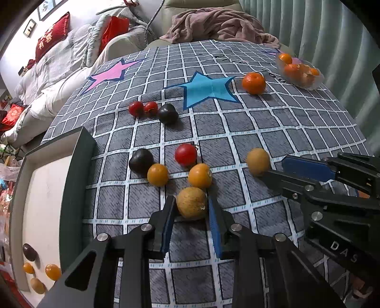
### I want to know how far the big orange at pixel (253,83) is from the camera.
Roughly 18.7 cm from the viewpoint.

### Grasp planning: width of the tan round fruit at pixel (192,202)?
2.3 cm or so.

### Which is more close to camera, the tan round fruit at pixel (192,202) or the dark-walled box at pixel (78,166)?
It looks like the tan round fruit is nearer.

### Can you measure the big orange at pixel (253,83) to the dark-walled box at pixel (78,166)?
They're about 26.6 cm apart.

